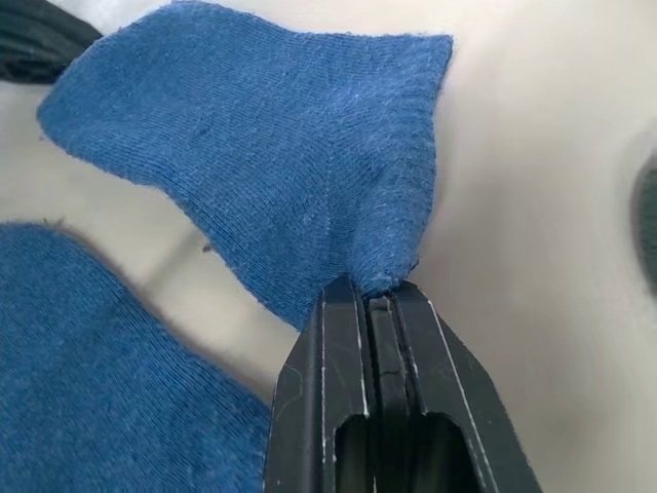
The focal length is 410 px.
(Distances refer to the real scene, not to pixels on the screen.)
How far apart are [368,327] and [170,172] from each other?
0.259 ft

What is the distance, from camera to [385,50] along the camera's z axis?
0.124 m

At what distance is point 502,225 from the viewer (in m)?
0.103

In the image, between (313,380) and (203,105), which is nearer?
(313,380)

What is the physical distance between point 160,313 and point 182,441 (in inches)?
1.53

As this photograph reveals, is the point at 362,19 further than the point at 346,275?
Yes

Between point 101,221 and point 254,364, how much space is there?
78 mm

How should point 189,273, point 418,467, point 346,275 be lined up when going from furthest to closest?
point 189,273 > point 346,275 > point 418,467

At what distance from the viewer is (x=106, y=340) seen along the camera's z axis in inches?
4.60

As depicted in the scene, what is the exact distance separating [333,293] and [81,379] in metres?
0.082

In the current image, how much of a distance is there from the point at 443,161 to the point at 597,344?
0.057 metres

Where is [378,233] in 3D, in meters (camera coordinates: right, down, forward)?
(0.013, -0.003, 0.091)

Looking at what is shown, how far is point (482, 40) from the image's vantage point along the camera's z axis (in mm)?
127

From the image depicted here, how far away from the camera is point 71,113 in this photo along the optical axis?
5.54 inches

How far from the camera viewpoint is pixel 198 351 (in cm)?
11.3

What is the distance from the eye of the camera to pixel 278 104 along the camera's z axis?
125 mm

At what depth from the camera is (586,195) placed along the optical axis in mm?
104

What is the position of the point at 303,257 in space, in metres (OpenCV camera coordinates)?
(-0.005, 0.003, 0.104)

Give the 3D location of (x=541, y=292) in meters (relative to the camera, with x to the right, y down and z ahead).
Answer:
(0.052, 0.011, 0.096)

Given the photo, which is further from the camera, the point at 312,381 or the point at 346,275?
the point at 346,275

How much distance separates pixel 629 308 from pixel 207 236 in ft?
0.345

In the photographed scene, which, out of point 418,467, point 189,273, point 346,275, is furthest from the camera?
point 189,273

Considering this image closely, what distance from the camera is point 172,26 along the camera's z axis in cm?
14.4
